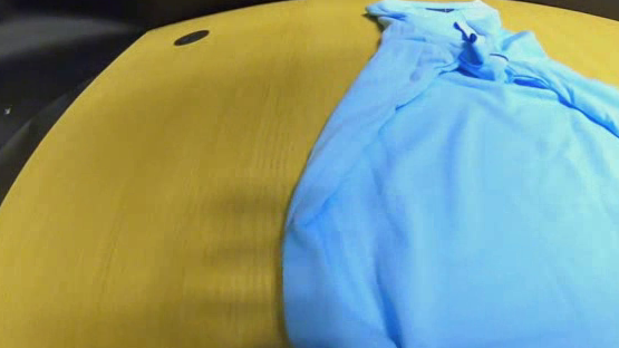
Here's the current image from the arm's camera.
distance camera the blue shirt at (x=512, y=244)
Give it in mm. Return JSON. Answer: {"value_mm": 150}
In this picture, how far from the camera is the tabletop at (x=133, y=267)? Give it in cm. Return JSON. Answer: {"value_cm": 18.0}
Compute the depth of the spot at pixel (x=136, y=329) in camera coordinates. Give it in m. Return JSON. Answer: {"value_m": 0.150}
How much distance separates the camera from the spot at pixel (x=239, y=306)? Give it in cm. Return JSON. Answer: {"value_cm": 15.3}
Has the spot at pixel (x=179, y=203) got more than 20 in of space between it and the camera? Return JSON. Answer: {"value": false}
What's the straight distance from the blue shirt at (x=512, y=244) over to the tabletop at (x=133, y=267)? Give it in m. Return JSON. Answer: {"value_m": 0.204}
